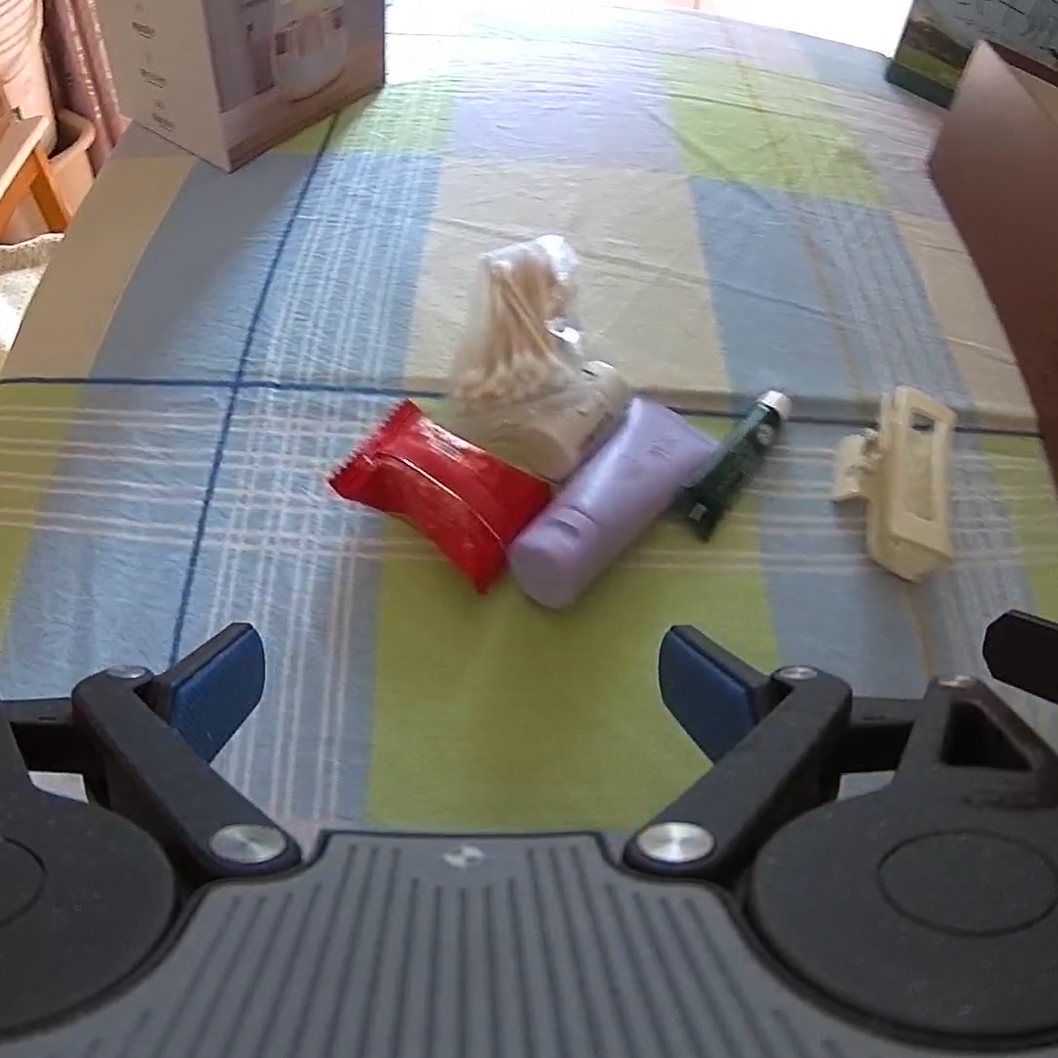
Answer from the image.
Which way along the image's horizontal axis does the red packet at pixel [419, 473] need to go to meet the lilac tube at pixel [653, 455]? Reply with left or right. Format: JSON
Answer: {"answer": "right"}
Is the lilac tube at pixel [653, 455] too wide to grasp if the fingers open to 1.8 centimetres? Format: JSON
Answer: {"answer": true}
